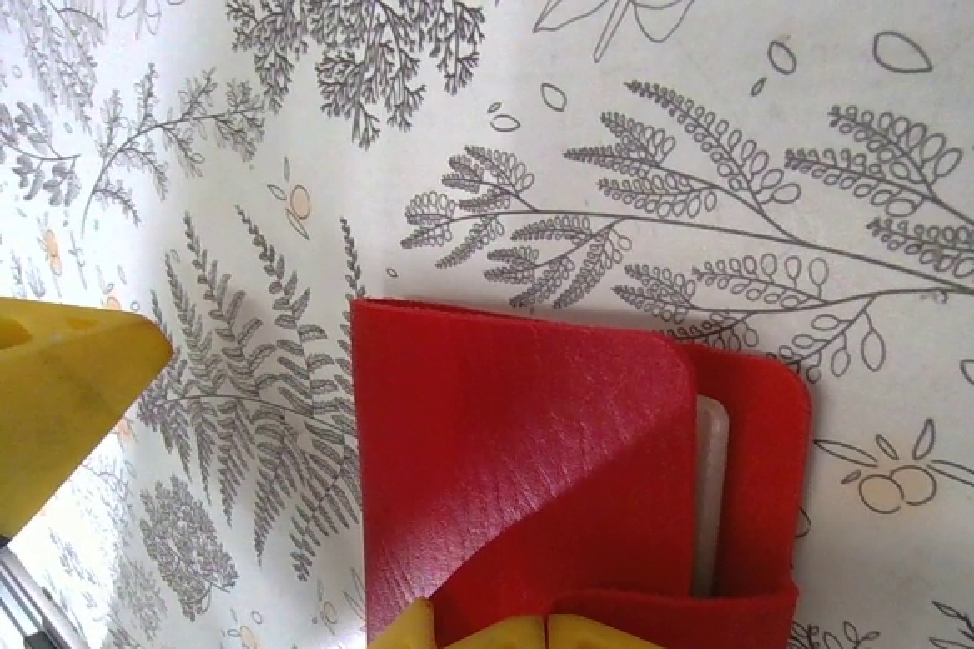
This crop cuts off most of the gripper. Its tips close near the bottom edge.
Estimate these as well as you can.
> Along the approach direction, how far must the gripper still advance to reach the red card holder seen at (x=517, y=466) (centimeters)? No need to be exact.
2 centimeters more.
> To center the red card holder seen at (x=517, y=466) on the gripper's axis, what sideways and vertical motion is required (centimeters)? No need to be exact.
The offset is 0 centimeters left and 2 centimeters up.
